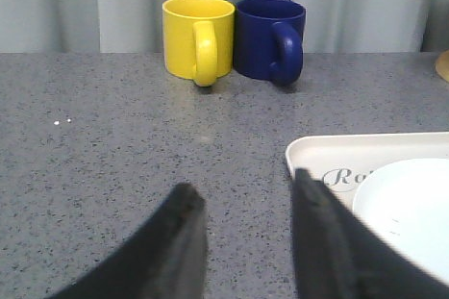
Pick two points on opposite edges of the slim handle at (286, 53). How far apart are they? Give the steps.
Real size ≈ 7.1 cm
Endpoints: (286, 23), (286, 84)
Apparent size = 84 - 23 = 61 px
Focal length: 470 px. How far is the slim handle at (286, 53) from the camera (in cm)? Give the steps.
Distance = focal length · real size / apparent size = 470 · 7.1 / 61 = 54.7 cm
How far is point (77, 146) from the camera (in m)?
0.44
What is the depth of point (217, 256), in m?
0.33
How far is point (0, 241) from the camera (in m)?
0.33
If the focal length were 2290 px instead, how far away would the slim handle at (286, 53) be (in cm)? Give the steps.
Distance = focal length · real size / apparent size = 2290 · 7.1 / 61 = 266.5 cm
